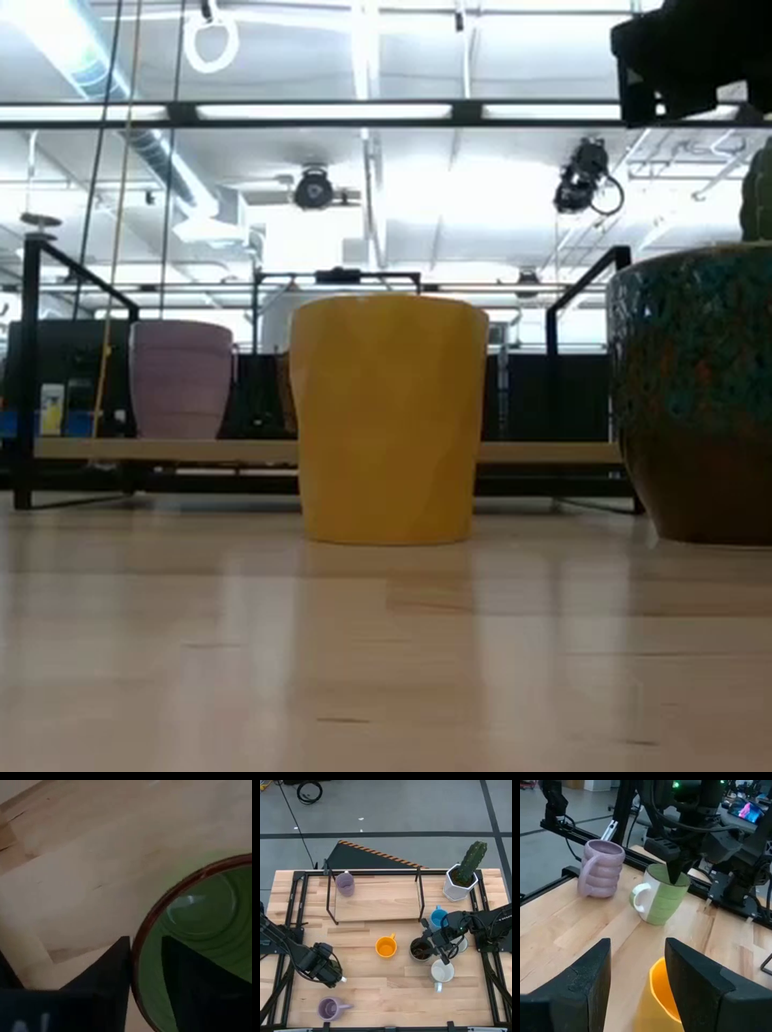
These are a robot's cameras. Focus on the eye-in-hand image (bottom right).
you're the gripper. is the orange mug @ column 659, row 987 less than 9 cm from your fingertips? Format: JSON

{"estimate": false}

